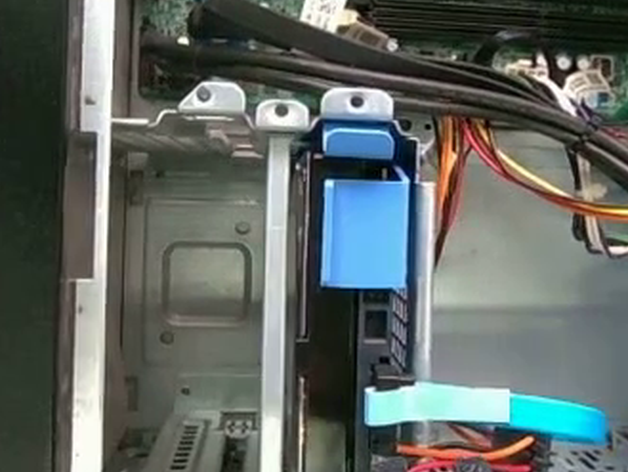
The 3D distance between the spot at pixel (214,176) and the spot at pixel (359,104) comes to 16.4 centimeters.
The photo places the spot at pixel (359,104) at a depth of 18.2 centimeters.
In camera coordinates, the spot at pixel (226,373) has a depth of 34.3 centimeters.
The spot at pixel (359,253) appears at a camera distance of 18.6 centimeters.
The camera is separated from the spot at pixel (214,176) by 33.7 centimeters.
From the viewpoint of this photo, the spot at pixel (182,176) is 33.7 centimeters away.
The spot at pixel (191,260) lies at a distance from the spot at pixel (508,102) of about 15.7 centimeters.
